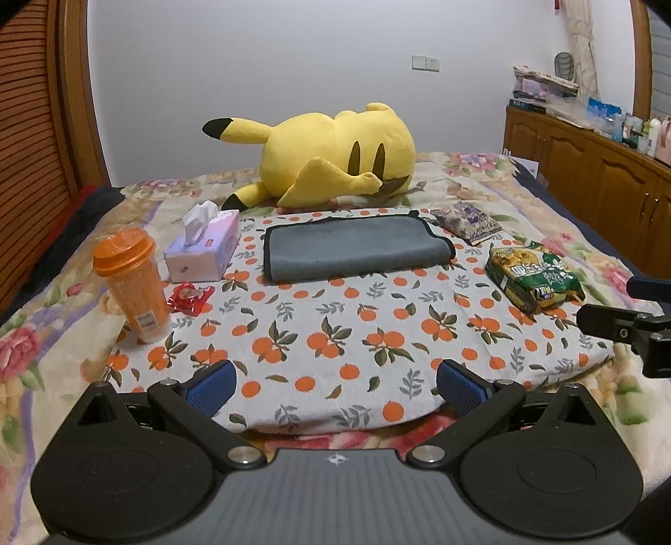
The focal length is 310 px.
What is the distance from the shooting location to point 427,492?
0.048 meters

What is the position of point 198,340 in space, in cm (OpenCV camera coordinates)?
(-17.2, 6.1, 35.4)

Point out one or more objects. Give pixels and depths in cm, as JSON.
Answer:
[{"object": "orange-print cloth", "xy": [335, 330], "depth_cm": 36.8}, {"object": "grey towel", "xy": [357, 247], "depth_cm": 49.4}, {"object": "tissue box", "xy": [203, 253], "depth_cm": 42.4}, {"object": "yellow plush toy", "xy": [335, 154], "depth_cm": 66.1}]

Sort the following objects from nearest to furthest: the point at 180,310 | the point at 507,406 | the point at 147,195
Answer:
the point at 507,406 → the point at 180,310 → the point at 147,195

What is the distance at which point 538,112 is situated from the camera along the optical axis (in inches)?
51.16

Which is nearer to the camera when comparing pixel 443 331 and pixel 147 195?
pixel 443 331

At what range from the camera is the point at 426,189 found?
0.803 metres

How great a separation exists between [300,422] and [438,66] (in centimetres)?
189.6

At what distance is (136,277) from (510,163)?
1.195 meters

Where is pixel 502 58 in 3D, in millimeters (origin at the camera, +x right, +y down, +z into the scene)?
(1018, -1440, 1333)

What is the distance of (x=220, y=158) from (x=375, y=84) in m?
0.966

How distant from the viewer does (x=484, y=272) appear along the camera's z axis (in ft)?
1.496

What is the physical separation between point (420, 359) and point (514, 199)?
69.3 centimetres

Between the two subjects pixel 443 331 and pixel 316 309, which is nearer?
pixel 443 331

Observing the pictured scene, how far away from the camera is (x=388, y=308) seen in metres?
0.398

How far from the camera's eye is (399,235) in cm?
53.5

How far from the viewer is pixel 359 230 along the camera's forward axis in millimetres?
553

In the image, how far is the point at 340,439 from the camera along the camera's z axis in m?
0.271
